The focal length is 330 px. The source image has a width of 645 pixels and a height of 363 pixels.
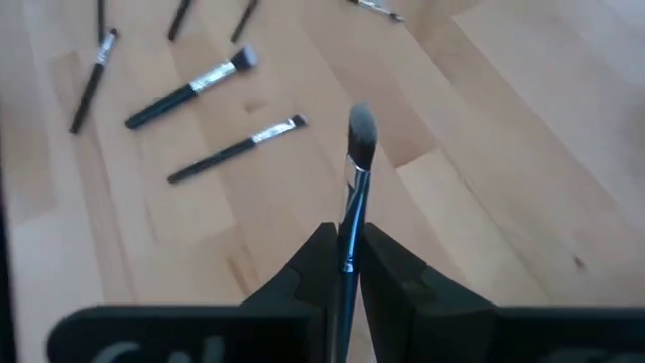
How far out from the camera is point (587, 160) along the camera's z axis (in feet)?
0.939

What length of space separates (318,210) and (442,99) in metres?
0.162

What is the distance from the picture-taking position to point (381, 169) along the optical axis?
29.8 centimetres

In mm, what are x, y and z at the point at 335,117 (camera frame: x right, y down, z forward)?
(15, -63, 320)

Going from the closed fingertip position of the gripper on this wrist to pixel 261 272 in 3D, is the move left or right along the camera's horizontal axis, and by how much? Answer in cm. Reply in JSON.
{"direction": "left", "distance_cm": 6.0}

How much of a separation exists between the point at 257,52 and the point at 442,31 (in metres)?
0.198

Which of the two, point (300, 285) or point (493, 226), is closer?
point (300, 285)

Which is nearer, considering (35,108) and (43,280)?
(43,280)

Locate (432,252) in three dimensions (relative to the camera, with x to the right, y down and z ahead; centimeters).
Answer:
(9.3, 5.8, 27.1)

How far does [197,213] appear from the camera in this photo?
0.299 m

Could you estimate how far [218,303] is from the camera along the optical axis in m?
0.271

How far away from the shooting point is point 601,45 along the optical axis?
0.324m

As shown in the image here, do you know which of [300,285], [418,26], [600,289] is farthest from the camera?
[418,26]

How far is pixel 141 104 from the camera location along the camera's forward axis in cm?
34.3

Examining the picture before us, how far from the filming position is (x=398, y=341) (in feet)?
0.202

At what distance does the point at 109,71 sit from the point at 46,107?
75mm

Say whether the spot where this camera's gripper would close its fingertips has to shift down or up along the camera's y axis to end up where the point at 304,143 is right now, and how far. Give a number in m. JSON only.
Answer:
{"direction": "up", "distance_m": 0.055}

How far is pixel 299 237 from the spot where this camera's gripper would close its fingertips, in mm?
179

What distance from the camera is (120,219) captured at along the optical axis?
303 millimetres

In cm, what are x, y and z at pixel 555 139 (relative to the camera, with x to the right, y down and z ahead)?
(21.3, -3.9, 29.5)

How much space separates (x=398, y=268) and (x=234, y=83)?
1.036 feet

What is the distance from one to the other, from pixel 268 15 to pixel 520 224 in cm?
33.1

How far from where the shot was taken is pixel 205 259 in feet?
0.932

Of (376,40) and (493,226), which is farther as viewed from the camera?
(376,40)

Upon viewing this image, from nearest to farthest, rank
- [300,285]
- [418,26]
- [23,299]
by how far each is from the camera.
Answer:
[300,285]
[23,299]
[418,26]

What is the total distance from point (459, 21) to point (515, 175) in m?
0.178

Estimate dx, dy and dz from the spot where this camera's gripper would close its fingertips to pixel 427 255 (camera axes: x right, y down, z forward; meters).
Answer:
(0.078, 0.042, 0.161)
